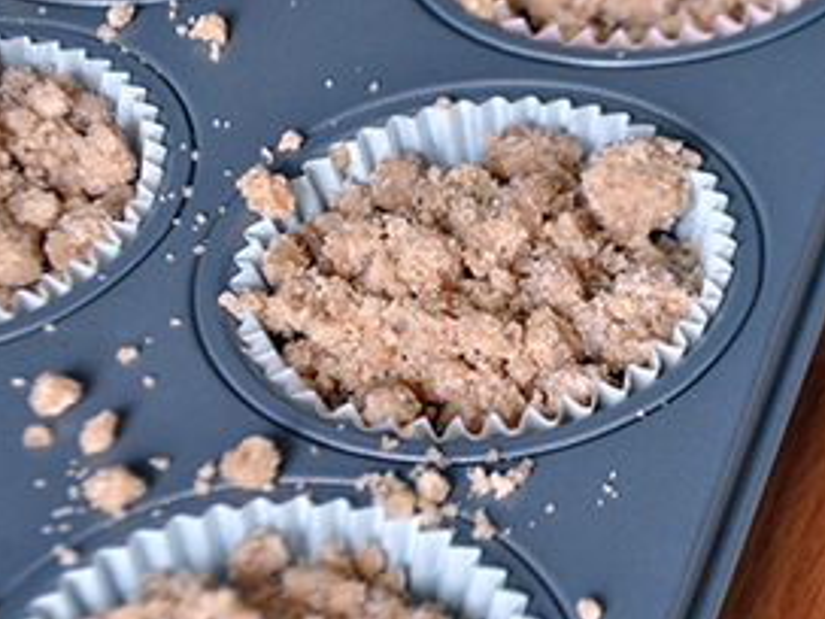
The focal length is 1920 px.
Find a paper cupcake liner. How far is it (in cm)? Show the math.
Location: (468, 147)
Edge pixels: (238, 268), (729, 232)
Apparent span = sqrt((729 - 238)^2 + (268 - 232)^2) = 492 px
True span ≈ 6.7 cm
Depth = focal length * true span / apparent span = 1920 * 6.7 / 492 = 26.1 cm
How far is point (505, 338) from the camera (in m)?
0.238
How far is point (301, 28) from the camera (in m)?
0.273
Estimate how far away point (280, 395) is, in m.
0.236
